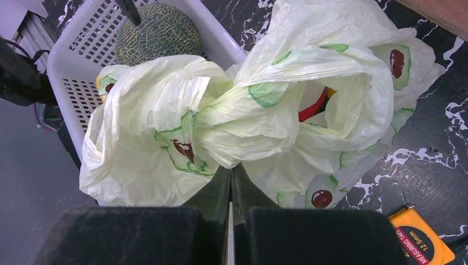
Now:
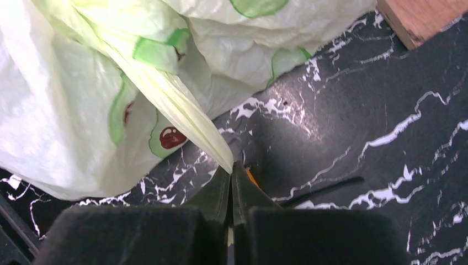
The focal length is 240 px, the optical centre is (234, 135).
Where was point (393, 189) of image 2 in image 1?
out of view
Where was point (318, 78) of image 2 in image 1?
[465, 127]
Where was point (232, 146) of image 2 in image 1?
[390, 188]
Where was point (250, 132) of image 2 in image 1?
[406, 176]
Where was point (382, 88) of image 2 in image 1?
out of view
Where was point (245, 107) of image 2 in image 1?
[398, 156]
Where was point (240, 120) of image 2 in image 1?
[395, 167]
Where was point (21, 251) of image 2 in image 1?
out of view
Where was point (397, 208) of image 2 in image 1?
out of view
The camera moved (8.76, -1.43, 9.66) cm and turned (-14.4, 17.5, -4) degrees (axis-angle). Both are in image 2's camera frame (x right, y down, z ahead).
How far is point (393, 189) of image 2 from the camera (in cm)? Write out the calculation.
Match in image 1: out of view, so can't triangulate
Depth by eye: about 21.0 cm
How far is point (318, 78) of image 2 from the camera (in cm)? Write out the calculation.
Match in image 1: (465, 127)
Lens distortion: small
Without the rotation = (465, 127) rotated by (14.4, -17.5, 4) degrees = (359, 84)
Shift in x = 359 - 318 = 41 px
Pixels from centre = 359 - 234 = 125 px
Depth = (focal length * move right - pixels from centre * move ahead) / shift = (240 * 8.76 - 125 * 9.66) / 41 = (2102.4 - 1207.5) / 41 = 894.9 / 41 = 21.8 cm
